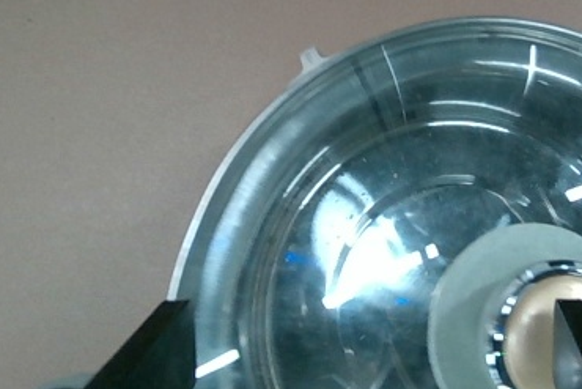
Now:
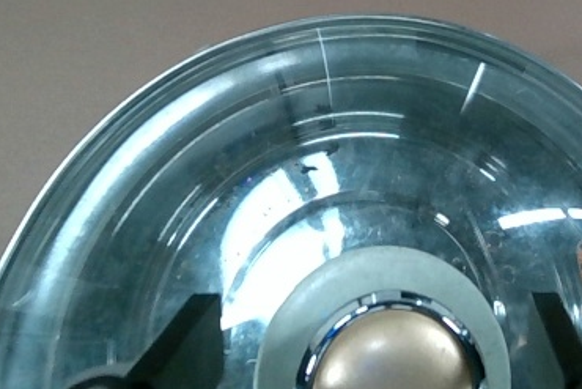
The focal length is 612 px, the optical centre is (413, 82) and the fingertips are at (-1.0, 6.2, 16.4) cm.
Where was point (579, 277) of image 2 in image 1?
out of view
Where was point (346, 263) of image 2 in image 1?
[497, 240]
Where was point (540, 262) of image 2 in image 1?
out of view
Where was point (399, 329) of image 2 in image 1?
[569, 290]
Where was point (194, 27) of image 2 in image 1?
[266, 26]
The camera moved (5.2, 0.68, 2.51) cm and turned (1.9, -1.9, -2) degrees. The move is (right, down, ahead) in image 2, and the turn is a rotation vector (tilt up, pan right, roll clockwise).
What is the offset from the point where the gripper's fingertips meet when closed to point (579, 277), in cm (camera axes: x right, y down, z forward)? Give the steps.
Match in image 1: out of view, so can't triangulate
Estimated depth ≈ 19.3 cm
Right of the camera = (x − centre x) × depth ÷ focal length = (579 − 413) × 19.3 ÷ 612 = 5.2 cm
Down from the camera = (y − centre y) × depth ÷ focal length = (277 − 82) × 19.3 ÷ 612 = 6.1 cm
Offset = (right, down, depth) − fingertips = (5.2, 6.1, 19.3) − (-1.0, 6.2, 16.4) = (6.2, -0.1, 2.9) cm
If I closed now, would that point be between the fingertips? no
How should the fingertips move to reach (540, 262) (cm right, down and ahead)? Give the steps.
Match in image 1: out of view, so can't triangulate
Estimated depth ≈ 19.4 cm
Right of the camera = (x − centre x) × depth ÷ focal length = (540 − 413) × 19.4 ÷ 612 = 4.0 cm
Down from the camera = (y − centre y) × depth ÷ focal length = (262 − 82) × 19.4 ÷ 612 = 5.7 cm
Offset = (right, down, depth) − fingertips = (4.0, 5.7, 19.4) − (-1.0, 6.2, 16.4) = (5.0, -0.5, 3.0) cm
If I closed now, would that point be between the fingertips? no
